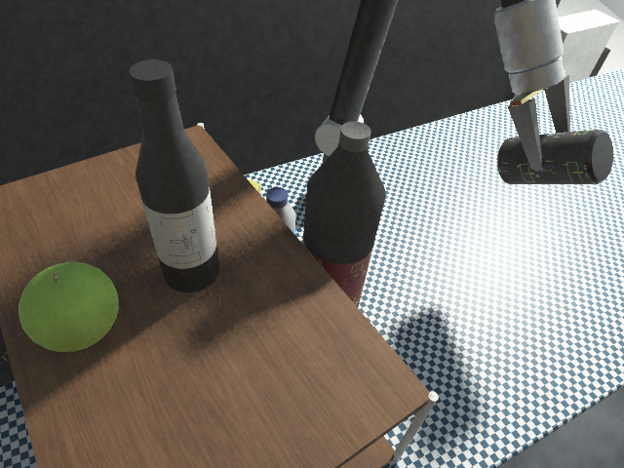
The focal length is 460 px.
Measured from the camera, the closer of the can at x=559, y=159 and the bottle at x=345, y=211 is the bottle.
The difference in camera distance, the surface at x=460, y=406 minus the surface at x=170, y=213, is 20 cm.
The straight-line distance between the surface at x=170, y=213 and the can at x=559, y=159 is 47 cm.
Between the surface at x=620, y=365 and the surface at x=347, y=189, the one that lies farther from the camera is the surface at x=620, y=365.
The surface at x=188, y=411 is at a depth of 40 cm.
